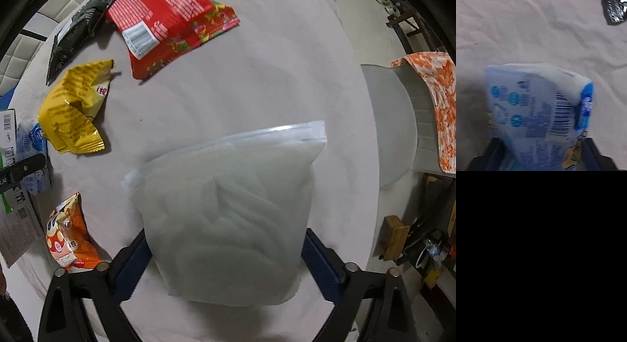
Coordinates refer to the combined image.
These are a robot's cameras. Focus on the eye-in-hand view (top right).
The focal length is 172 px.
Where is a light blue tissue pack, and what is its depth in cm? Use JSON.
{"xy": [537, 119], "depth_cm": 9.3}
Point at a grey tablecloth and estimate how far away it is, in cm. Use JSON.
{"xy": [498, 4], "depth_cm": 10.8}
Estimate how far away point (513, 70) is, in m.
0.092
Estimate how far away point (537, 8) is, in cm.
10.8
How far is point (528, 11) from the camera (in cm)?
10.9
